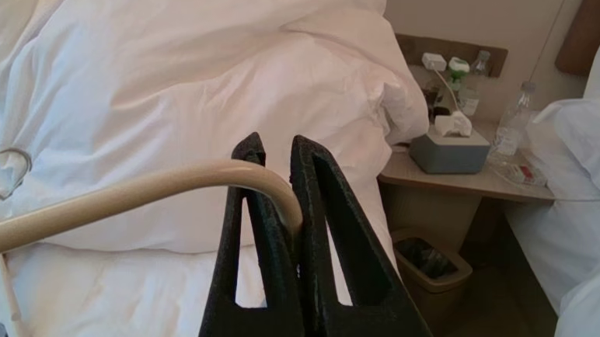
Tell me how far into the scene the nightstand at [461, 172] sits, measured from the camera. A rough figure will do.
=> The camera is 1.35 meters from the nightstand at [461, 172].
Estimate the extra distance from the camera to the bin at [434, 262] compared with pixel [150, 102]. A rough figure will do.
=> 0.72 meters, approximately.
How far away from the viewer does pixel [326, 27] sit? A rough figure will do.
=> 0.96 meters from the camera.
